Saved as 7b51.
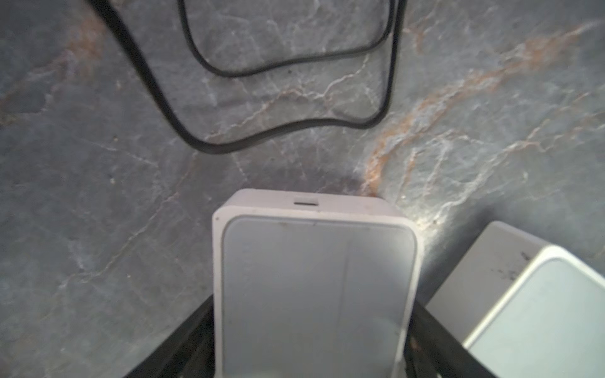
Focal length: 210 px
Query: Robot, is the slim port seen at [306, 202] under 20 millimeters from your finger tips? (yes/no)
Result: No
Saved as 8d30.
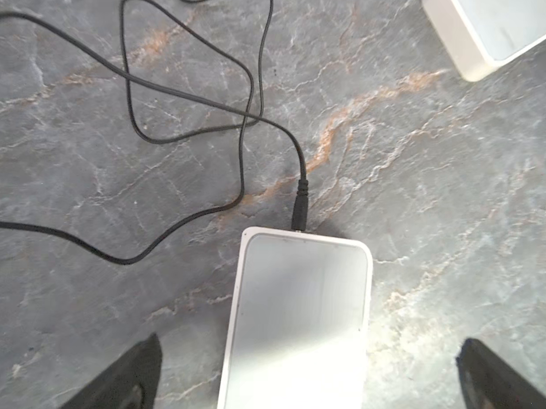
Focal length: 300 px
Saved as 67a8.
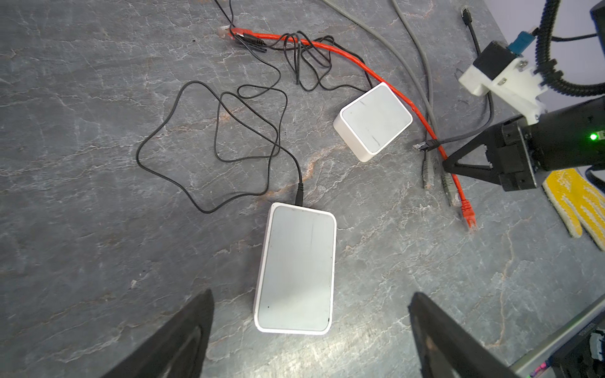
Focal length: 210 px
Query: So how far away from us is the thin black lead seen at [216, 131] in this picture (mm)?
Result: About 236 millimeters
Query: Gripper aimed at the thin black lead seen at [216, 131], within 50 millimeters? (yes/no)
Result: No
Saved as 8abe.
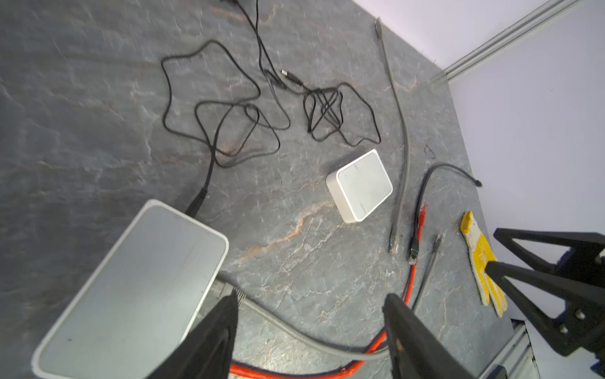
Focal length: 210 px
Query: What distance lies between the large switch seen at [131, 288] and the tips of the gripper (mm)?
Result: About 132 millimeters
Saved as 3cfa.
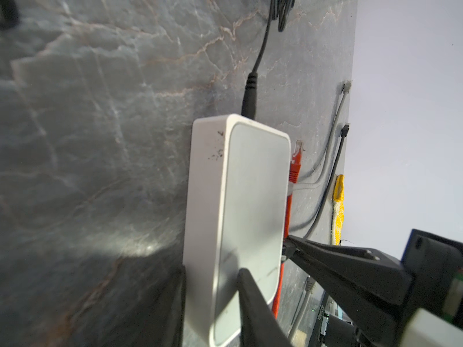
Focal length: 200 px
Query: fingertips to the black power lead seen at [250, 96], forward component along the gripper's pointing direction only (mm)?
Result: About 52 millimeters
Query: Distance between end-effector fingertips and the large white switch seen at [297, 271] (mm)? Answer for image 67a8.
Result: About 106 millimeters
